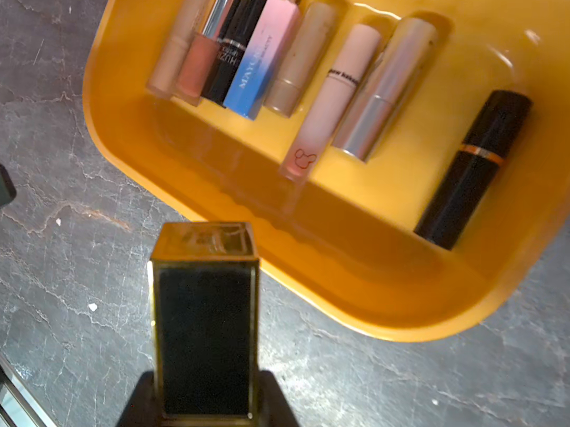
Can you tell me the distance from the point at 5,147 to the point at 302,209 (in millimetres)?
304

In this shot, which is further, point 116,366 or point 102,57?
point 116,366

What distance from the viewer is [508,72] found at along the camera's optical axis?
215 mm

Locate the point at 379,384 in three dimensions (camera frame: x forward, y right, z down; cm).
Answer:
(24.0, 5.3, 9.6)

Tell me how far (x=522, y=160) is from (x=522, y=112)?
2.2 cm

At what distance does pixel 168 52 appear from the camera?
23.6 centimetres

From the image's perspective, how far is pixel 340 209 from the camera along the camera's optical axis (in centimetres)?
23.7

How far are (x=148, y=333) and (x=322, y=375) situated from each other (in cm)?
13.5

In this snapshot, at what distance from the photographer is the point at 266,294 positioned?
9.93 inches

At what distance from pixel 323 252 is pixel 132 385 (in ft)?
0.62

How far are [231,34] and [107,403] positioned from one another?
293 millimetres

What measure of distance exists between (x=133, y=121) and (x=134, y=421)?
0.671ft

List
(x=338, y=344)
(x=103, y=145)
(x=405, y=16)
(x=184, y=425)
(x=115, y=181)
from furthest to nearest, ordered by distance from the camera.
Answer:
(x=115, y=181), (x=338, y=344), (x=405, y=16), (x=103, y=145), (x=184, y=425)

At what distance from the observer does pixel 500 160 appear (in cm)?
20.6

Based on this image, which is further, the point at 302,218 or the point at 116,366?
the point at 116,366

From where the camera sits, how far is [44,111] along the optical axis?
290 mm

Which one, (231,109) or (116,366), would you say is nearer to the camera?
(231,109)

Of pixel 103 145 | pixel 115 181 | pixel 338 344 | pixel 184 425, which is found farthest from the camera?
pixel 115 181

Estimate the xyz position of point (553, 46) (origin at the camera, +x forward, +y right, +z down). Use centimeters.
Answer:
(18.9, 11.8, -7.2)

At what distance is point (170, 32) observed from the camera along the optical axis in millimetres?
238

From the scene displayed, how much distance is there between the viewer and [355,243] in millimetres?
235

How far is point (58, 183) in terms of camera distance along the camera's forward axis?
28.9 cm

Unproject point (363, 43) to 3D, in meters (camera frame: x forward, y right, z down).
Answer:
(0.213, 0.043, -0.091)
